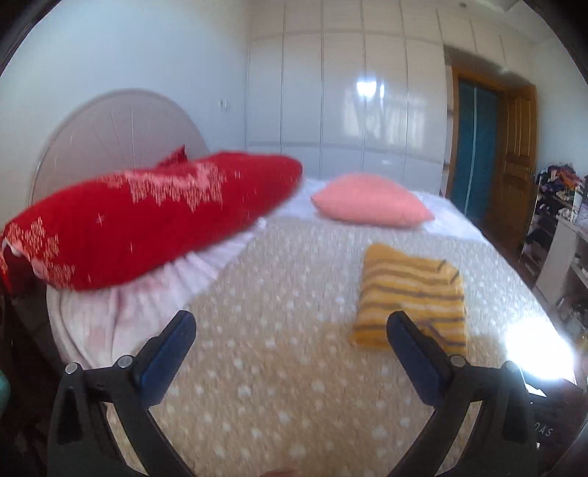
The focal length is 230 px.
| depth of the spot at (274,406) | 220 mm. |
| camera depth of the spot at (397,373) | 256 mm. |
| sensor-to-spot at (242,249) distance | 591 mm. |
| relative depth the spot at (182,104) wrt the spot at (235,332) | 980 mm. |
| depth of the spot at (425,202) | 1037 mm. |
